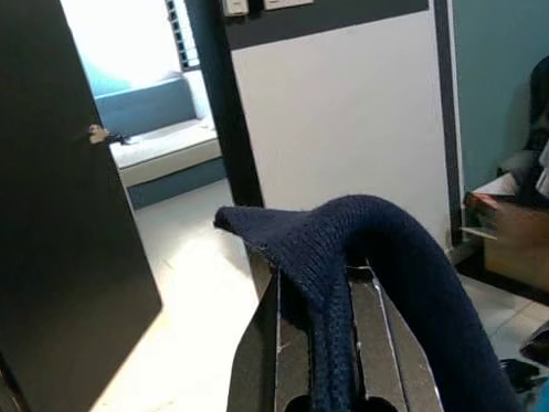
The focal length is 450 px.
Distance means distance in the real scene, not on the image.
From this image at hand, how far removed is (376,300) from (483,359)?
4.4 cm

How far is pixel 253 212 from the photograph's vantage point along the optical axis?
109mm

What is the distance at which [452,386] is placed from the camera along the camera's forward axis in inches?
4.12

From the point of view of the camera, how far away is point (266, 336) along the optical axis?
0.242ft

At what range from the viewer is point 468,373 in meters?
0.103

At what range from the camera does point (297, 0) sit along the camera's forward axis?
3.813 feet

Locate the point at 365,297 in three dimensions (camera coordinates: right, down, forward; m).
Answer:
(0.016, 0.016, 0.079)

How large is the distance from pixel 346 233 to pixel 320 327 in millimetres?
21

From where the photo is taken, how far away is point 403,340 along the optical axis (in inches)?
2.84

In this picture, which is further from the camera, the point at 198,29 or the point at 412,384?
the point at 198,29

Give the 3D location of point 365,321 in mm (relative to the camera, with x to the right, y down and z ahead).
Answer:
(15, 19, 75)

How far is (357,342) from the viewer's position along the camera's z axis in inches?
2.84

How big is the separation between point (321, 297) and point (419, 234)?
0.114ft

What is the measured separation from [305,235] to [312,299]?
1.3cm

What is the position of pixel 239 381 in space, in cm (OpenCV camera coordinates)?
(-0.5, 2.7, 6.8)

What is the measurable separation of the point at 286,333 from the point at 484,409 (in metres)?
0.062

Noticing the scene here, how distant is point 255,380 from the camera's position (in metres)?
0.068

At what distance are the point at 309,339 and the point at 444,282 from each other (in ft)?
0.142

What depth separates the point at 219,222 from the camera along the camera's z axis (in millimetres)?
116

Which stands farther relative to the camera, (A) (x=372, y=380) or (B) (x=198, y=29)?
(B) (x=198, y=29)
